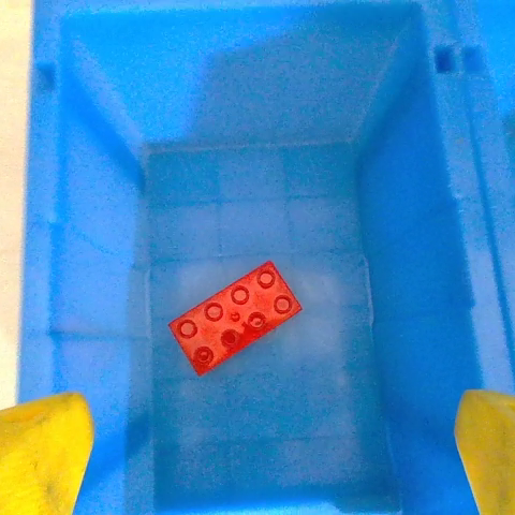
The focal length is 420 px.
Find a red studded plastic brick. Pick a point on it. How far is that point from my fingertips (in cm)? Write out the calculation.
Where the fingertips would meet: at (273, 413), depth ~ 9.4 cm
Red studded plastic brick: at (258, 303), depth ~ 21.8 cm
Forward = object depth - fingertip depth = 21.8 - 9.4 = 12.4 cm
Right of the fingertips ~ -0.6 cm
Down from the fingertips ~ -1.1 cm
Total distance = sqrt(forward**2 + right**2 + down**2) = sqrt(12.4**2 + (-0.6)**2 + (-1.1)**2) = 12.5 cm
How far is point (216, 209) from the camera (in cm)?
24.8
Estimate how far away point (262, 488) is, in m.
0.221
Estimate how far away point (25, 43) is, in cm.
27.1
